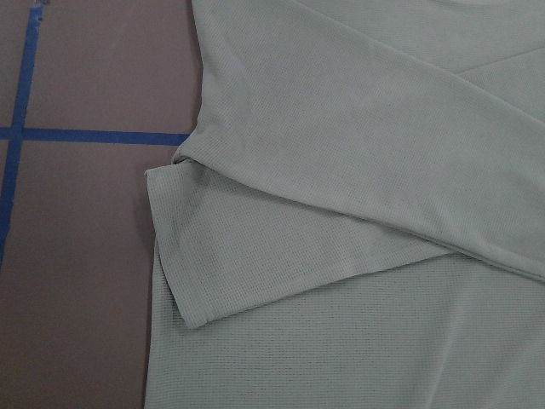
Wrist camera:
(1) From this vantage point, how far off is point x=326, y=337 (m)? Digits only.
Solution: 0.296
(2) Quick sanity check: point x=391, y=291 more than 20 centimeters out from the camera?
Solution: yes
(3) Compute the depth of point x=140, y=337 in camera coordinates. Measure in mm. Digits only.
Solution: 283
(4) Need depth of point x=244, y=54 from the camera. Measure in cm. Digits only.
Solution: 34.1
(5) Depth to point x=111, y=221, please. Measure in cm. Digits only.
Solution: 29.9
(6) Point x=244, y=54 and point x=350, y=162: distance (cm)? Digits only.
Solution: 13.0
